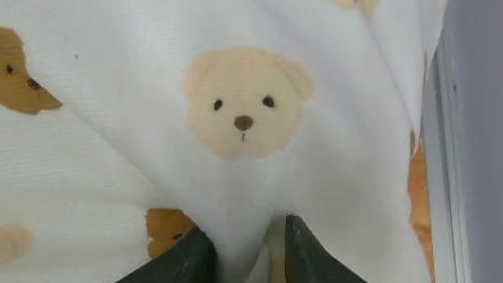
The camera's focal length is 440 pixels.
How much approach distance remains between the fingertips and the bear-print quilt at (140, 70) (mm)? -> 20 millimetres
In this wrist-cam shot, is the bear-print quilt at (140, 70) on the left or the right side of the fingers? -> left
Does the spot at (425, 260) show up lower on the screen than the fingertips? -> yes
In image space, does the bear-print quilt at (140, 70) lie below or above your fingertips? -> above
